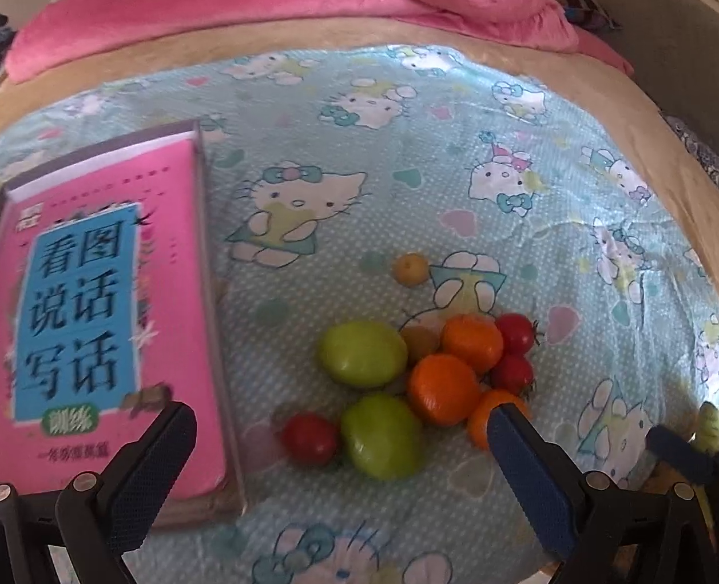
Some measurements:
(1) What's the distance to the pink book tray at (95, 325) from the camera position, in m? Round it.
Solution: 0.19 m
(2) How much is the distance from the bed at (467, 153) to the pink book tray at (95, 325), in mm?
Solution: 366 mm
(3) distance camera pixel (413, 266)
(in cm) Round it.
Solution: 24 cm
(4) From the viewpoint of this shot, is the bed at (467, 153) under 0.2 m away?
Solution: Nope
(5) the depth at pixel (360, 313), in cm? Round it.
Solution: 23 cm
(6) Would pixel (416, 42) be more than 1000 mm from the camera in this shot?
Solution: Nope
